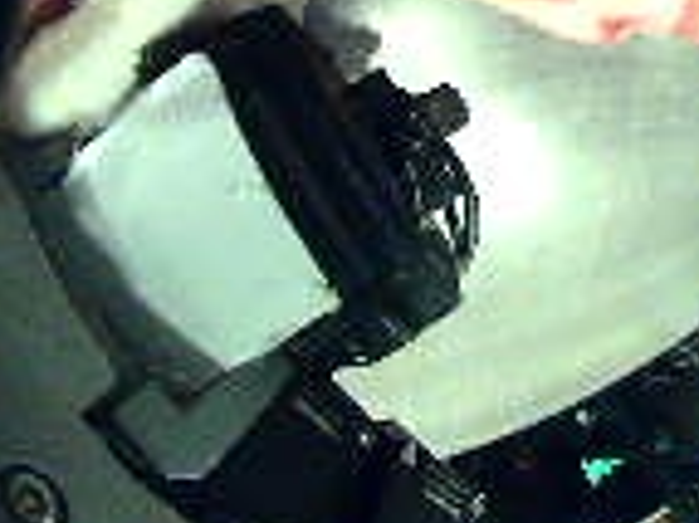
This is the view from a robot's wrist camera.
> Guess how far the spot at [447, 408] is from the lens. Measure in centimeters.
Around 15.1 cm.
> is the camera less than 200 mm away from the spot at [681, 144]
Yes.
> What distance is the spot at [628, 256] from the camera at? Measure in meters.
Approximately 0.111 m.
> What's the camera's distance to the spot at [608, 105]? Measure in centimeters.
Roughly 7.3 cm.
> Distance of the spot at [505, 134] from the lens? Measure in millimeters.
The spot at [505, 134] sits about 77 mm away.
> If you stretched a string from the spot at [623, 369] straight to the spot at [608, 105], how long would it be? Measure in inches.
6.4 in or so.
